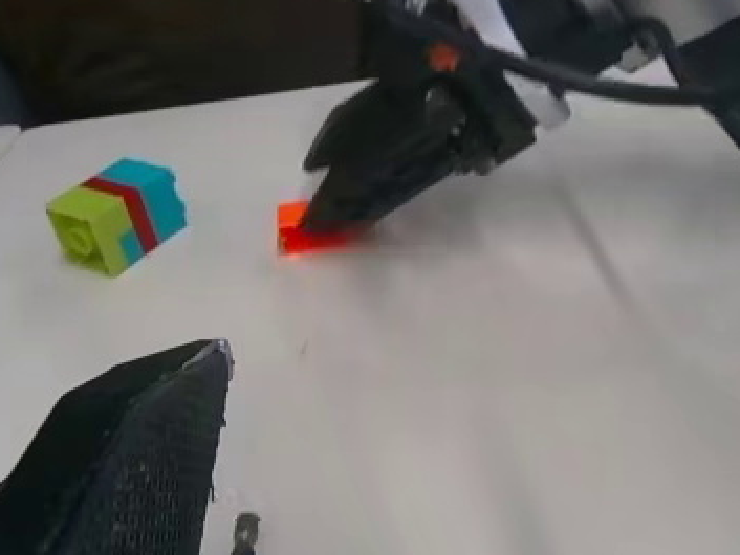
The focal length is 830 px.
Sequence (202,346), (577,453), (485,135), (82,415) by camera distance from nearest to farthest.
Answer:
(82,415) < (202,346) < (577,453) < (485,135)

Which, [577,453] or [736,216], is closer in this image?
[577,453]

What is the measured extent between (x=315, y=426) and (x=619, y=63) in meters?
0.176

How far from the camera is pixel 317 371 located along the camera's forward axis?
0.989 ft

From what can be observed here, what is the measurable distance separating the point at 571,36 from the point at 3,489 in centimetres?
26.9

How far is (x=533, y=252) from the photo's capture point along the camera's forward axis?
340 millimetres

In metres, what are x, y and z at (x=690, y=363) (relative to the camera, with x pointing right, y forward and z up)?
(0.109, 0.274, -0.029)

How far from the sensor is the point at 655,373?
27.4cm

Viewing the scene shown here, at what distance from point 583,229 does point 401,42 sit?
4.37 inches

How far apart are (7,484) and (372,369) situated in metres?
0.230

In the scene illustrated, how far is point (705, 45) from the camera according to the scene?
308 mm

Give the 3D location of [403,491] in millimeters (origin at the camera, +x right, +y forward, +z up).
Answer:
(10, 250, -65)

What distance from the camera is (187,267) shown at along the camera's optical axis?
37.2 centimetres

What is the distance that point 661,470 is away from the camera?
9.46 inches

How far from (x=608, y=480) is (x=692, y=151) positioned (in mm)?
208

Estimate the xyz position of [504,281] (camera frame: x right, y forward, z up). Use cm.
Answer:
(5.3, 32.7, -0.2)

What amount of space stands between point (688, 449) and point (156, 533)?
204 mm

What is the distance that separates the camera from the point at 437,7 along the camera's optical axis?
0.280 m

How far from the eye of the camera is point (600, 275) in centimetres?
32.1

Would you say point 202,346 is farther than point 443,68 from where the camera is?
No

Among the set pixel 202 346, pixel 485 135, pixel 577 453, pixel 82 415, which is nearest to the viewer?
pixel 82 415

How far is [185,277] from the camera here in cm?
36.6

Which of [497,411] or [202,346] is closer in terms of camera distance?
[202,346]
